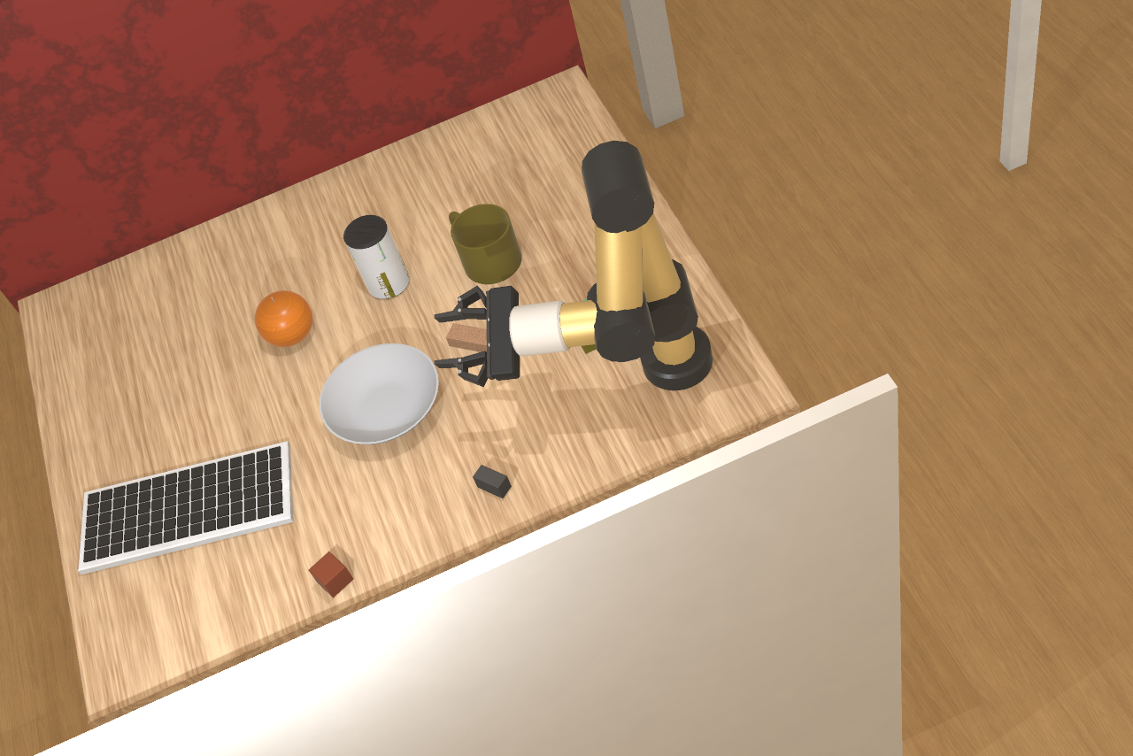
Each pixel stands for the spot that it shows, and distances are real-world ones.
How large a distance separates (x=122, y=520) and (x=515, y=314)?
0.636m

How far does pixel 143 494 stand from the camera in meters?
1.915

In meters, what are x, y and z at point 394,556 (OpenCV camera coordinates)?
(-0.224, 0.232, 1.793)

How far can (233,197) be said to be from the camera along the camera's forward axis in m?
2.240

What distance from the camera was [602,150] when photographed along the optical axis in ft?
5.260

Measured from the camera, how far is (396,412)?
193.0 centimetres

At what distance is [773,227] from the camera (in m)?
3.225

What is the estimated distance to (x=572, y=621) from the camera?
1507mm

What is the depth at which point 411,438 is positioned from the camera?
190.3cm

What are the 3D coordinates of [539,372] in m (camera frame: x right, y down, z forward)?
(-0.038, -0.008, 1.928)

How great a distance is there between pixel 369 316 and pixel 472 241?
0.192 m

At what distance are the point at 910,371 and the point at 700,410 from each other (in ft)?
3.953

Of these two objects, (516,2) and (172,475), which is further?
(516,2)

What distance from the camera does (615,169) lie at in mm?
1580

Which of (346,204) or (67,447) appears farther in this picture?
(346,204)

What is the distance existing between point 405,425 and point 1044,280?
5.487ft

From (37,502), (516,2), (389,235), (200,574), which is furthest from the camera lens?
(37,502)
